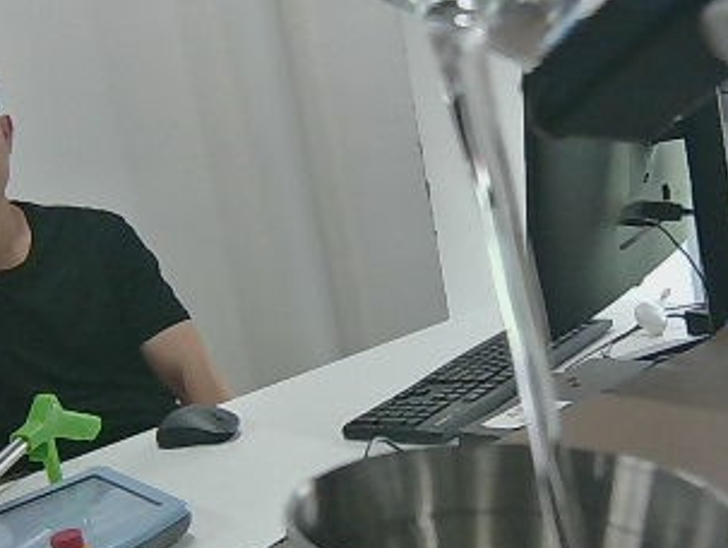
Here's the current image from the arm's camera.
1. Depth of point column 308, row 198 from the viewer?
2742 mm.
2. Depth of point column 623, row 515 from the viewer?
138 mm.
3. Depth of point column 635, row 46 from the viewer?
132 mm.
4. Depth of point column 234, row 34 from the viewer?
2777 mm.
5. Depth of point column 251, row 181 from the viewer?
2861 mm.
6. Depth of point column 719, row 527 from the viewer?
123 mm.
